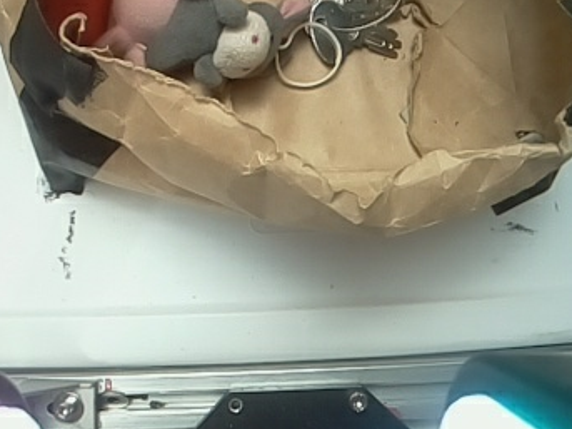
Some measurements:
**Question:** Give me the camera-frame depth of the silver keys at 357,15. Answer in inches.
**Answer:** about 11.7 inches

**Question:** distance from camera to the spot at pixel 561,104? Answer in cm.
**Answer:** about 27.4 centimeters

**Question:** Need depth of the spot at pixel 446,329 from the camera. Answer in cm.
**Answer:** about 29.1 centimeters

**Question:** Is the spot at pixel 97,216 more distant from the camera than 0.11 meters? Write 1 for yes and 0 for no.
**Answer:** 1

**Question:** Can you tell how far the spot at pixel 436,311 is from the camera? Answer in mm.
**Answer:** about 291 millimeters

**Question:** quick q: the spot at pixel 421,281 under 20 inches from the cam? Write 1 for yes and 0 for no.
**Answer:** 1

